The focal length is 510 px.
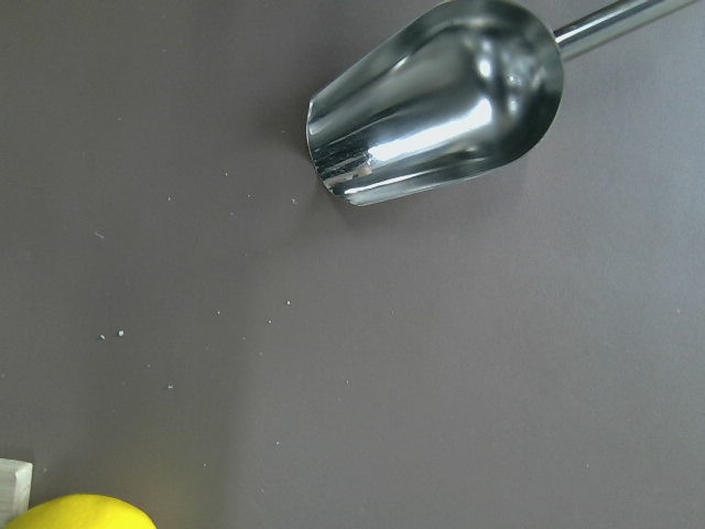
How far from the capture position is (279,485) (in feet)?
1.05

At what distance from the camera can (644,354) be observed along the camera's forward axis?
333 millimetres

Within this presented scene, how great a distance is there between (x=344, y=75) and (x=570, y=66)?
5.91 inches

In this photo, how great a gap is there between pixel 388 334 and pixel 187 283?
12.9 centimetres

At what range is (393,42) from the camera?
287 millimetres

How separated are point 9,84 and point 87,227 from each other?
0.10 m

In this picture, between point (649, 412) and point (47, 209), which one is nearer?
point (47, 209)

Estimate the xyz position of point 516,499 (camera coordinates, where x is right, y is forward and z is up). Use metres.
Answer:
(0.105, 0.329, -0.153)

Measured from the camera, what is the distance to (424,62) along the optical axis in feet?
0.95

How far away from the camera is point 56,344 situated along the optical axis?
310mm

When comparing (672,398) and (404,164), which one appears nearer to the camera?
(404,164)

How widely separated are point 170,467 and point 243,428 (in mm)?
51

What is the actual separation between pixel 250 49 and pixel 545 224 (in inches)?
8.54

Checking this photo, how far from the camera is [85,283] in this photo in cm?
31.1

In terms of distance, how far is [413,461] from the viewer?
1.065 feet

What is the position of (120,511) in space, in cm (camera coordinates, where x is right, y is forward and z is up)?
(-13.5, 29.5, -14.5)

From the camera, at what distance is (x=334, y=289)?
12.62 inches

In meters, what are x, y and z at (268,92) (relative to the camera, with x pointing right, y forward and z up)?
(-0.053, 0.317, 0.106)

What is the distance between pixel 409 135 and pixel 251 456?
0.718ft

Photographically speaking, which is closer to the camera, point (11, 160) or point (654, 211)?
point (11, 160)

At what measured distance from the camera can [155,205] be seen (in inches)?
12.33
